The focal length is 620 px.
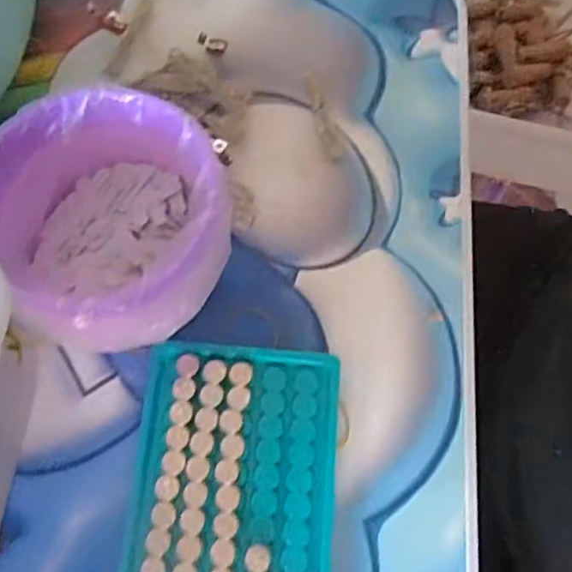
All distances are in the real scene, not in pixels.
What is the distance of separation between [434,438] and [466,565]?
2.26 inches

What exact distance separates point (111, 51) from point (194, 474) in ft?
0.88

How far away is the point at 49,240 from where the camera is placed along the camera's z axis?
1.028ft

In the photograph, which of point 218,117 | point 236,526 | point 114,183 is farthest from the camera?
point 218,117

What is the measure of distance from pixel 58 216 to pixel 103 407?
0.10m

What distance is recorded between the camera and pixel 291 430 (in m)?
0.30

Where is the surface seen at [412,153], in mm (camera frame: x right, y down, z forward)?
(73, -78, 369)

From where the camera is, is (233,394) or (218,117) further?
(218,117)

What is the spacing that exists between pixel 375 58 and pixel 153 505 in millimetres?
293

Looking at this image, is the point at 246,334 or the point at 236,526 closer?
the point at 236,526

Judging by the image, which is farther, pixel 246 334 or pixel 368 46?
pixel 368 46

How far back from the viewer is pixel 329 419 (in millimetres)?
307

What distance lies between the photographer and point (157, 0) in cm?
40.4

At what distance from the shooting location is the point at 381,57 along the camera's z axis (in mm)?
396

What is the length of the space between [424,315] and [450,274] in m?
0.03

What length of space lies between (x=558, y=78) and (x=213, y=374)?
56.0 cm

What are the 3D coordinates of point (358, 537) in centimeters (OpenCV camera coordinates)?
(3.3, 11.7, 29.4)

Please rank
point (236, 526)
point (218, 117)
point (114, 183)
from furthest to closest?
point (218, 117) > point (114, 183) > point (236, 526)

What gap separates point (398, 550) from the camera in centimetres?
29.4

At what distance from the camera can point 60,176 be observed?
0.32 meters

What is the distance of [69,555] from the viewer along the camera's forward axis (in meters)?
0.30

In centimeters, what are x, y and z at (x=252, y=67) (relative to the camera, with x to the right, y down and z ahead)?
(-2.1, -13.8, 38.9)

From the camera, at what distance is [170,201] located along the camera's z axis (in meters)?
0.32
